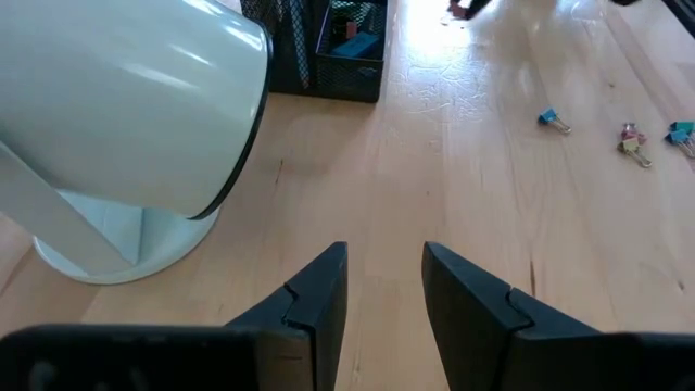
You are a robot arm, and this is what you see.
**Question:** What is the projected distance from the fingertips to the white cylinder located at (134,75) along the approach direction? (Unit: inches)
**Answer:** approx. 1.3 inches

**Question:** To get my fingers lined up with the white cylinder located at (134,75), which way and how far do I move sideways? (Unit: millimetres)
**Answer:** left: 86 millimetres

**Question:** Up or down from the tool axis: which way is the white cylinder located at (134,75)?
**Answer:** up

